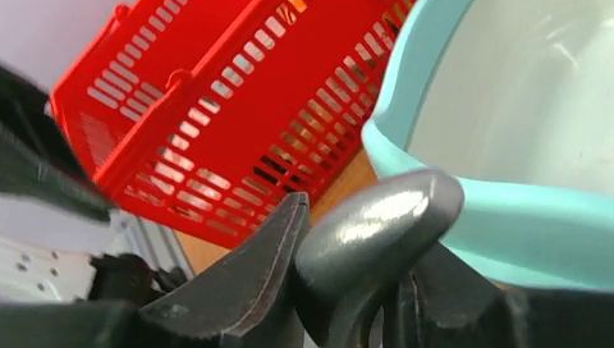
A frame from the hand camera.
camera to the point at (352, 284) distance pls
9.0 centimetres
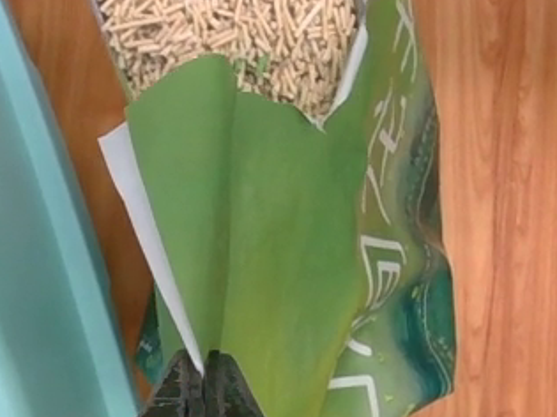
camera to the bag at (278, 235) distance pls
17.7 centimetres
